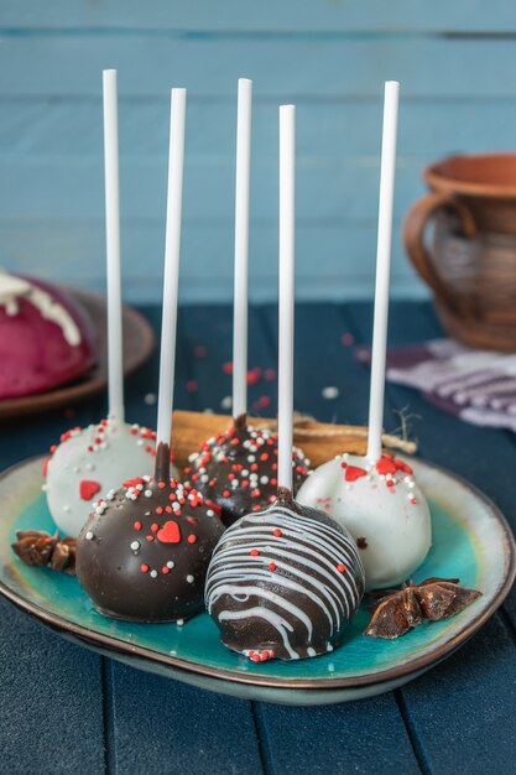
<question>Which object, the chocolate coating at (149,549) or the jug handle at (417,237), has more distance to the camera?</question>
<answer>The jug handle.</answer>
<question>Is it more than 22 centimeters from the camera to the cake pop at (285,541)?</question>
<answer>Yes.</answer>
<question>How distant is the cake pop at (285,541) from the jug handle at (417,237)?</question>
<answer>25.3 centimeters.</answer>
